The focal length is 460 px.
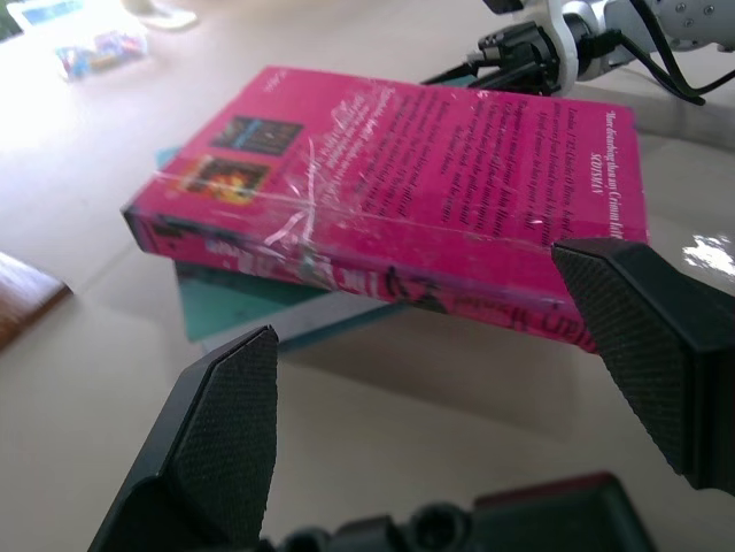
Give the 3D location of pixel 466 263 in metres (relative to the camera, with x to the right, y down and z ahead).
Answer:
(0.042, -0.006, 0.190)

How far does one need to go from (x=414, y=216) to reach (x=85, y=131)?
1.131 ft

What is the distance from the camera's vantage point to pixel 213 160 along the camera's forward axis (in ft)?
0.79

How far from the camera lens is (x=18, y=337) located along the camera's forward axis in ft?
0.81

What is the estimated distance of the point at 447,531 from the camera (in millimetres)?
51

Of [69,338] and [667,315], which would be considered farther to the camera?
[69,338]

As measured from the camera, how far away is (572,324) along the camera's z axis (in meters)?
0.18

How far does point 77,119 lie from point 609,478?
496mm

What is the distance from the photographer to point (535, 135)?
24.5 cm

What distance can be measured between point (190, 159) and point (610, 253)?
0.726 feet

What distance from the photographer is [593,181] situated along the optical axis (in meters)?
0.22

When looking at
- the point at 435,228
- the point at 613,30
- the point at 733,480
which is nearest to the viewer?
the point at 733,480

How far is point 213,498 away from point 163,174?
207 mm

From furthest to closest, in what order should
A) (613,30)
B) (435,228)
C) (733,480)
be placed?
1. (613,30)
2. (435,228)
3. (733,480)

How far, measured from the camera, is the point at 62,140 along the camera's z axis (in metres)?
0.39

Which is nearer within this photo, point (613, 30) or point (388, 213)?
point (388, 213)

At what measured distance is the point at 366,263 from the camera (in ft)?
0.64

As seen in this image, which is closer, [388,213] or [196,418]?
[196,418]

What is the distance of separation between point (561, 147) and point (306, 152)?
13.5cm

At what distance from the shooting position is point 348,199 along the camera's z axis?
218mm

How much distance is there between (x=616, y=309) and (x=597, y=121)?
0.699 feet

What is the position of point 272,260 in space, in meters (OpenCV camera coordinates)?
(-0.044, -0.008, 0.210)

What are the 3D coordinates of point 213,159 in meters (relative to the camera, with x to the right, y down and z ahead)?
(-0.083, -0.064, 0.242)
